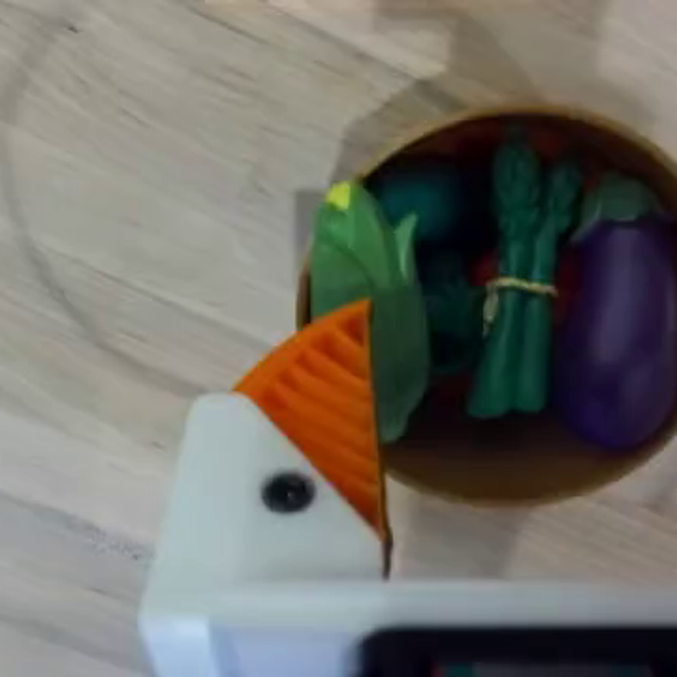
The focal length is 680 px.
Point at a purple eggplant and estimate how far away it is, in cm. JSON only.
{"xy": [623, 339], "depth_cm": 23.2}
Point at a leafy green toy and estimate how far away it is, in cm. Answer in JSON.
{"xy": [535, 207], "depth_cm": 24.5}
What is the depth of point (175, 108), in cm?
31.6
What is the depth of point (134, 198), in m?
0.326
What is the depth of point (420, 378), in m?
0.233
